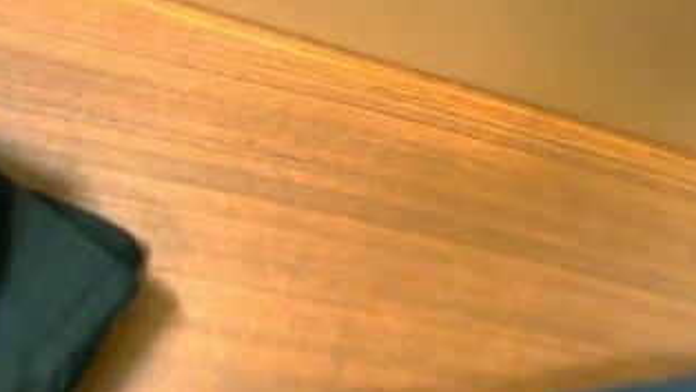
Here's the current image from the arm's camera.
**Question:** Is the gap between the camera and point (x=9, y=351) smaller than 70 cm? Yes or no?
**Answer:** Yes.

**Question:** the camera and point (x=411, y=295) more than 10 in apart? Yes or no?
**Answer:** Yes.

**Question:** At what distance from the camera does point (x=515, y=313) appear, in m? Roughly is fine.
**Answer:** 0.37 m.

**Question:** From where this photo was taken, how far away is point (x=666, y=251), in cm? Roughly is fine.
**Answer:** 39 cm.

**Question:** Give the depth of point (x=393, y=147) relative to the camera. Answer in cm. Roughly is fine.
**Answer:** 40 cm.

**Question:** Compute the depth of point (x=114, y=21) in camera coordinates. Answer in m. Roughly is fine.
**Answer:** 0.41 m.

